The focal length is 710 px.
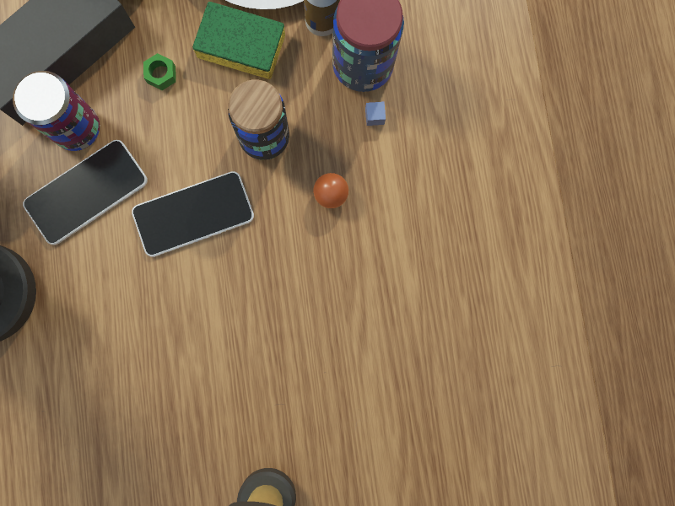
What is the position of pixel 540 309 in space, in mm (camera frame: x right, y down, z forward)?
(266, 73, 929)

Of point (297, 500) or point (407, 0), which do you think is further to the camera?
point (407, 0)

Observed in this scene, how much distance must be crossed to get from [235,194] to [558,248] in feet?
1.420

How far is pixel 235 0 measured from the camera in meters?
0.951

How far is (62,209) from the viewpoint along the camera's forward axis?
36.46 inches

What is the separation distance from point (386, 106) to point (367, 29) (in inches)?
6.14

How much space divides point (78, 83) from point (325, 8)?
349 millimetres

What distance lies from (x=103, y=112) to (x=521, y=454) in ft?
2.327

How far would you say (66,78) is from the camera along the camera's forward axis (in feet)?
3.073

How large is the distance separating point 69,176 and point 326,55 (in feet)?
1.244

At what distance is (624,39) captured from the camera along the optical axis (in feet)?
5.876

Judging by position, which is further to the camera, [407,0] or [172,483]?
[407,0]

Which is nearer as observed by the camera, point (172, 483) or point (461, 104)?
point (172, 483)

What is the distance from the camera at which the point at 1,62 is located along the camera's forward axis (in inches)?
34.98

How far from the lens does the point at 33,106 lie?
0.826 metres

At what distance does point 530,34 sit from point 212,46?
1.421 feet

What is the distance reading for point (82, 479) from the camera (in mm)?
892

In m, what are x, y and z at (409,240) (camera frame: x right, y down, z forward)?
(0.095, -0.016, 0.938)

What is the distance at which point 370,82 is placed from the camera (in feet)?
3.027

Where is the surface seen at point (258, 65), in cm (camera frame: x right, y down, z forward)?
(-10.3, -24.6, 92.9)

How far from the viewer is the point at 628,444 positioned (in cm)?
166.5
